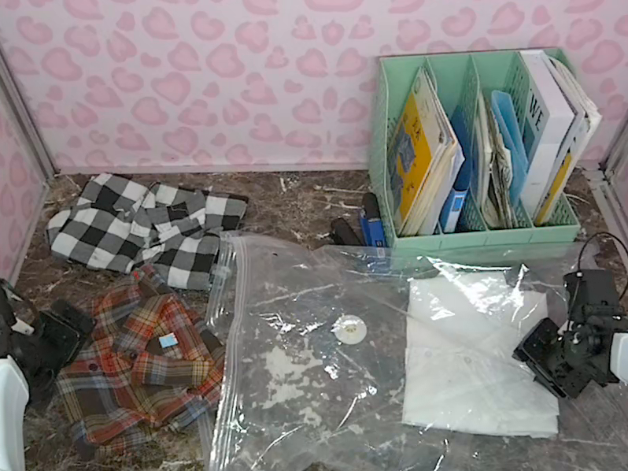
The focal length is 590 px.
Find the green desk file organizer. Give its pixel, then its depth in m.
(464, 150), 0.903 m
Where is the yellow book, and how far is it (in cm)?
(426, 156), 95.6 cm
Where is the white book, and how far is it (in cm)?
(548, 161), 101.1 cm
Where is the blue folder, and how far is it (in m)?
(508, 130), 0.946 m
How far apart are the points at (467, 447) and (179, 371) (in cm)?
44.7
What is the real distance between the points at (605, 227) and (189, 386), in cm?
83.8
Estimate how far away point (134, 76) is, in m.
1.11
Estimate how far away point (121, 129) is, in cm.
120.1
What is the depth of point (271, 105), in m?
1.16
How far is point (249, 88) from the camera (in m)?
1.13
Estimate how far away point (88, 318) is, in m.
0.78
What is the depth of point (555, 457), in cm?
85.1
